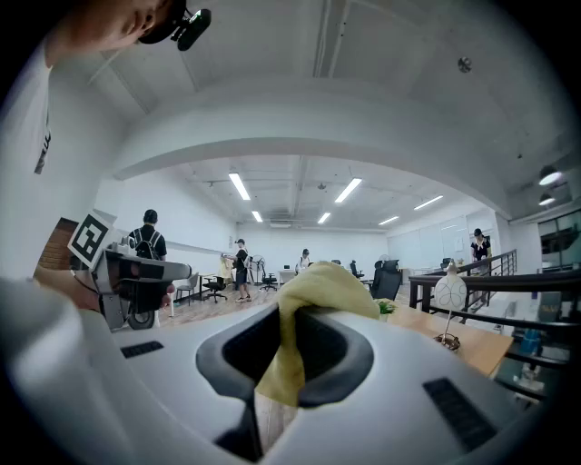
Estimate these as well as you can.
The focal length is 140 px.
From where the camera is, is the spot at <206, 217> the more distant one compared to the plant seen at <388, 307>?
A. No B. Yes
B.

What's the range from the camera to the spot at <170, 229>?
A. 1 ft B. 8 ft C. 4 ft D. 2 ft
B.

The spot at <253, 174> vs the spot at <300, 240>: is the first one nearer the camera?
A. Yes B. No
A.

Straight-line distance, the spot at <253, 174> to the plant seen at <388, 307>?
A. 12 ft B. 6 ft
A.

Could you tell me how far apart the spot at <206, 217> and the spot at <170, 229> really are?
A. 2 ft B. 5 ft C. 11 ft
B.

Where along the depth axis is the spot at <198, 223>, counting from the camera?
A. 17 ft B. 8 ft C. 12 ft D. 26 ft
C.

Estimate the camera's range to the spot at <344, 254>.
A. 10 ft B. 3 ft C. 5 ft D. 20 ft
D.

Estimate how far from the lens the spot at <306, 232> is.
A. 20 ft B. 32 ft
A.

